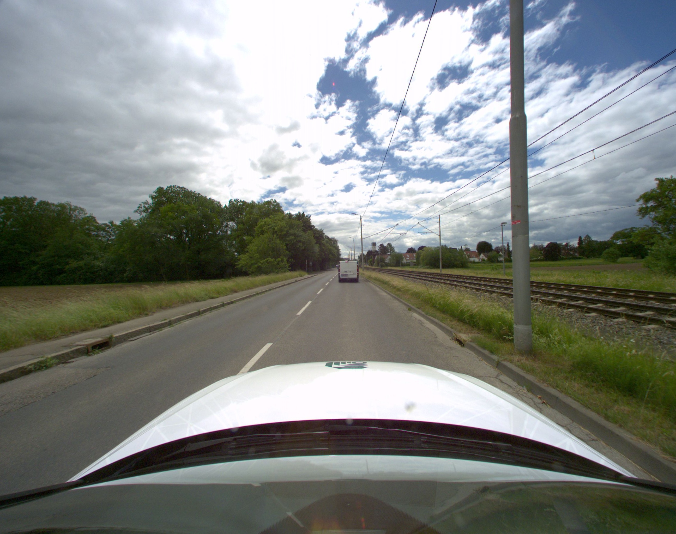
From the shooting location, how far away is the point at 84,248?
215ft

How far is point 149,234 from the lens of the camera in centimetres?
5396

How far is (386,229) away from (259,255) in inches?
879

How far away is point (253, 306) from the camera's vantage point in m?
10.5

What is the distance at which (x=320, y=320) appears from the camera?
6.99m

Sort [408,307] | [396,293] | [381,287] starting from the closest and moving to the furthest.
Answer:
[408,307] < [396,293] < [381,287]

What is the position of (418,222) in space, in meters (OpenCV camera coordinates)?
(11.21, -6.26, 37.24)

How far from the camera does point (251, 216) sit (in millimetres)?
58470

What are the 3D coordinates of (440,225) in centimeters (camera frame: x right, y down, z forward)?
(1433, -580, 3709)

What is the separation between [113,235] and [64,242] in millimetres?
13748

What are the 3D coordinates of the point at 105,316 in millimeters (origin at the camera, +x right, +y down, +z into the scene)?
(-6989, 1481, 7449)

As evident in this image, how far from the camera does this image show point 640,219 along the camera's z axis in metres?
21.3

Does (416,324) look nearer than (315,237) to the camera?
Yes

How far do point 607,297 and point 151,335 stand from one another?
580 inches

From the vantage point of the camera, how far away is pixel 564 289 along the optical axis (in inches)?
473

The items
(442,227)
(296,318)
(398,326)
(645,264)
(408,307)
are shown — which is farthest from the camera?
(442,227)

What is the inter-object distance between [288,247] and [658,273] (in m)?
49.6

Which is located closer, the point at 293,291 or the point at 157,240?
the point at 293,291

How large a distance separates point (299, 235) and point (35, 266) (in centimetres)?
6837

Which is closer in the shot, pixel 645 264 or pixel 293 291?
pixel 293 291

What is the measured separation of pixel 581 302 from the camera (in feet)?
29.7

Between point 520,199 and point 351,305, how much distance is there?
21.7ft

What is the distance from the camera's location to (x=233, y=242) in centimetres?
6102
